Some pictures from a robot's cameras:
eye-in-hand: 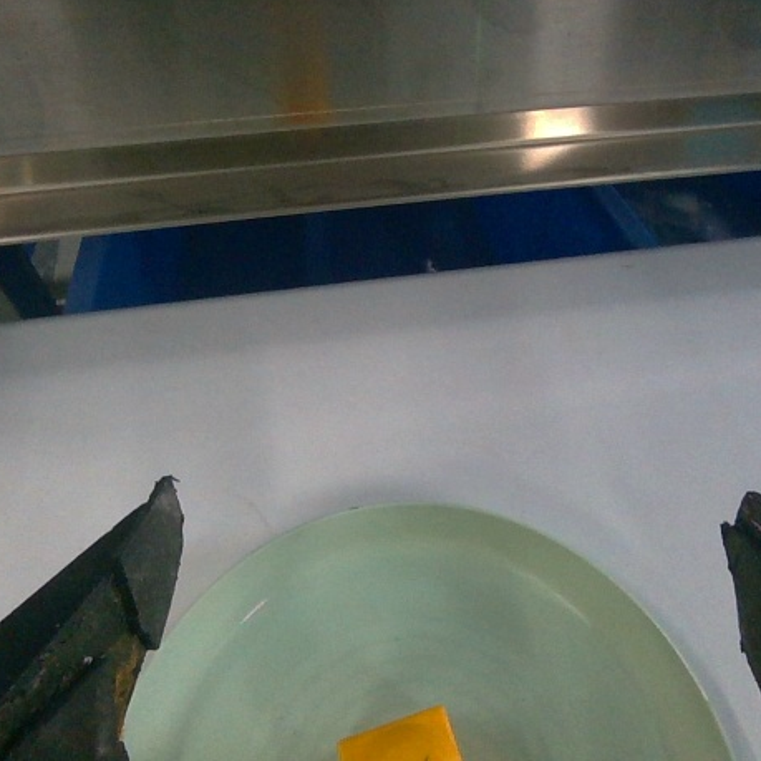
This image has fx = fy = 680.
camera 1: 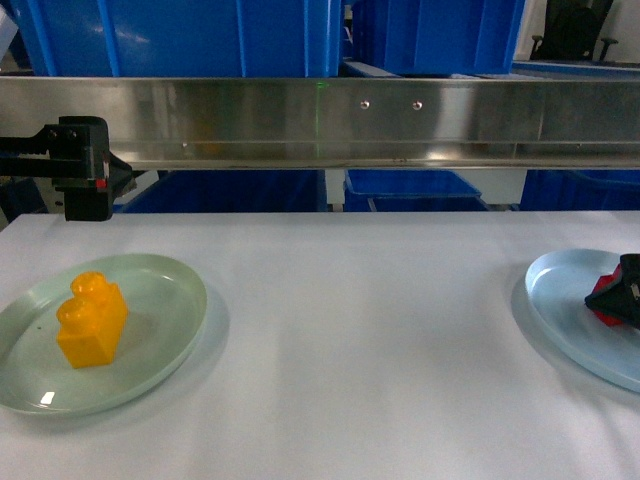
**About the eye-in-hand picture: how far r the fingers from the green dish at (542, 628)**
approx. 0.139 meters

